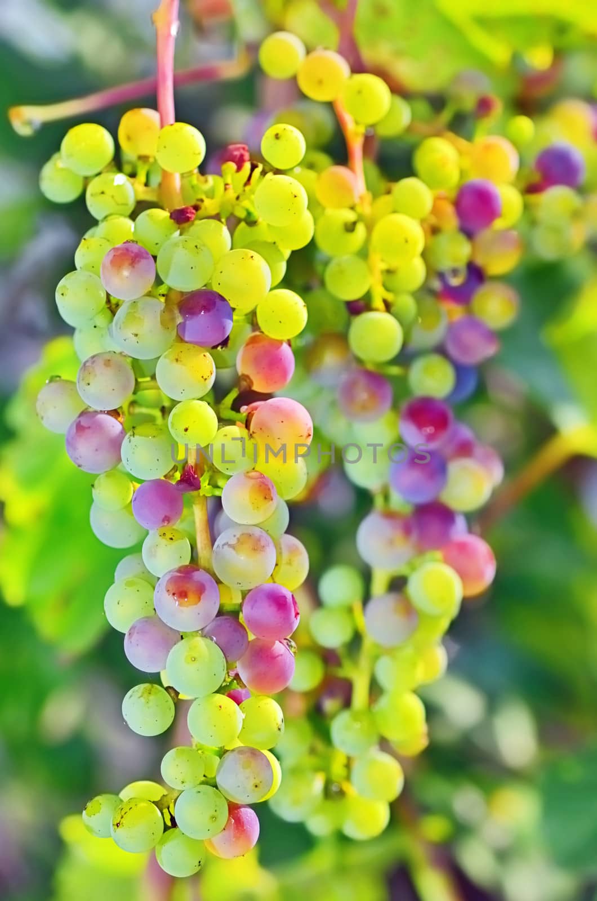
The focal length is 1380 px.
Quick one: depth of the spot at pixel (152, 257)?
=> Measured from the camera, the spot at pixel (152, 257) is 29 cm away.
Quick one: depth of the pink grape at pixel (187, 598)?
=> Measured from the camera, the pink grape at pixel (187, 598) is 28 cm away.
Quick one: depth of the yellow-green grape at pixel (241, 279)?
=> Measured from the camera, the yellow-green grape at pixel (241, 279) is 29 cm away.
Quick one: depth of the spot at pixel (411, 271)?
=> Measured from the camera, the spot at pixel (411, 271) is 34 cm away.
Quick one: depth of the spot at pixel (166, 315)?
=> Measured from the camera, the spot at pixel (166, 315) is 29 cm away.
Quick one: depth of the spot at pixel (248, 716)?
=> Measured from the camera, the spot at pixel (248, 716) is 29 cm away.
